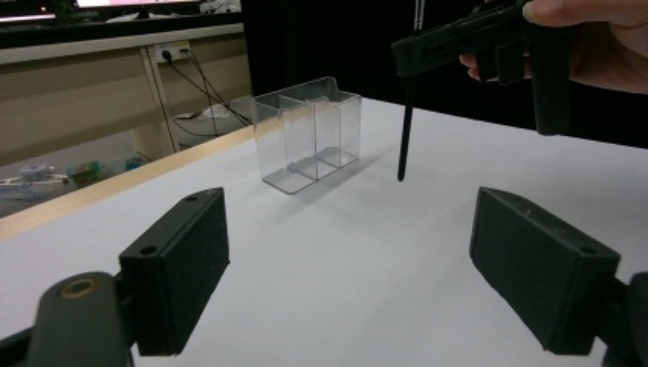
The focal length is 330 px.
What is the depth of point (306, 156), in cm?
37.3
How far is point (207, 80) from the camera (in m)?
1.556
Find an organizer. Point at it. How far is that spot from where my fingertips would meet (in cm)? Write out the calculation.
Where the fingertips would meet: pixel (352, 204), depth ≈ 11.4 cm
Organizer: pixel (306, 133), depth ≈ 35.9 cm
Ahead = object depth - fingertip depth = 35.9 - 11.4 = 24.5 cm
Right of the fingertips ≈ -2.9 cm
Down from the fingertips ≈ -6.1 cm
Straight-line distance = √(ahead² + right² + down²) = √(24.5² + (-2.9)² + (-6.1)²) = 25.4 cm
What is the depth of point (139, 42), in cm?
130.4
